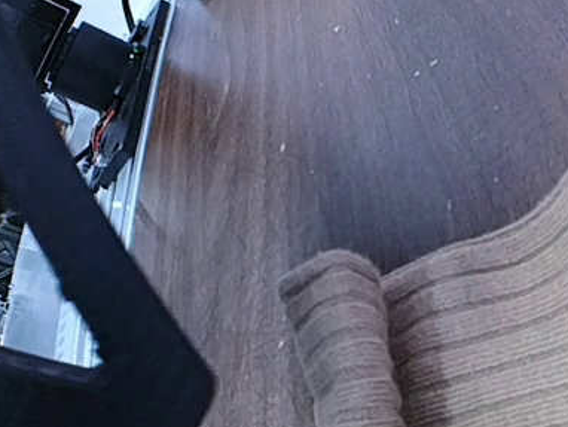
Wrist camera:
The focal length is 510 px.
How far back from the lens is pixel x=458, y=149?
Approx. 4.3 inches.
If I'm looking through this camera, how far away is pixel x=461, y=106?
Approx. 4.5 inches.
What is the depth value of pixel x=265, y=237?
Approx. 6.4 inches.
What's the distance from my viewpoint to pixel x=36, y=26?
Approx. 12.7 inches.
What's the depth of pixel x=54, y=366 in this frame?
Approx. 2.2 inches.
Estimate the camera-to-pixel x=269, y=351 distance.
Approx. 5.5 inches.
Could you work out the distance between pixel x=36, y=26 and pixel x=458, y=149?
Approx. 13.0 inches.
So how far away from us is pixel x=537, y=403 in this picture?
Approx. 2.7 inches.
